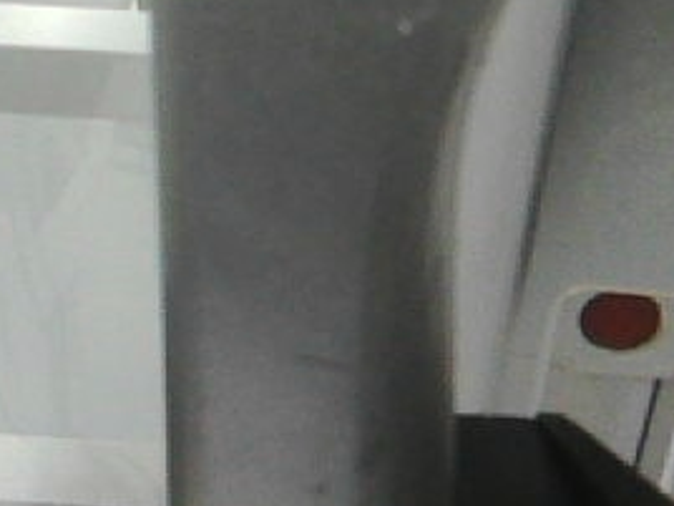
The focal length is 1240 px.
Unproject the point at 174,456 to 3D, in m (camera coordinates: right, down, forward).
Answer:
(-0.012, 0.016, 0.096)

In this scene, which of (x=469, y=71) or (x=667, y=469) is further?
(x=667, y=469)

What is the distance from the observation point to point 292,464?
0.090 m

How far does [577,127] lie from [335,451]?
167 mm

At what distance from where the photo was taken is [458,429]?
11.1 centimetres

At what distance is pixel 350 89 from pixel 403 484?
0.033 meters

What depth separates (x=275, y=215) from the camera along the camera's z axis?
0.080m

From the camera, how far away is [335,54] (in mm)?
73

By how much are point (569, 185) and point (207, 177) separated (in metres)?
0.179

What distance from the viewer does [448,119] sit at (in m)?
0.077

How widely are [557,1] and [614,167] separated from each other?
3.5cm

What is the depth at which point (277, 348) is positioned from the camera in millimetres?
86

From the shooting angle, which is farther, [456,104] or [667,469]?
[667,469]

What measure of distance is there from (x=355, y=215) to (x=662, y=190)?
0.586 ft

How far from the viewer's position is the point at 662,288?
25.3 centimetres

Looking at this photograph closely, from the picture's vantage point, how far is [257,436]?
8.9 centimetres

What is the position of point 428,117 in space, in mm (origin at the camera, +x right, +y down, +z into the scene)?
(5, -8, 76)

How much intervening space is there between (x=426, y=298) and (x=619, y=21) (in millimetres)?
166

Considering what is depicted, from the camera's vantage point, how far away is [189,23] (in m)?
0.073

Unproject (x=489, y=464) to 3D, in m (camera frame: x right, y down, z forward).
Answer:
(0.013, 0.018, 0.110)
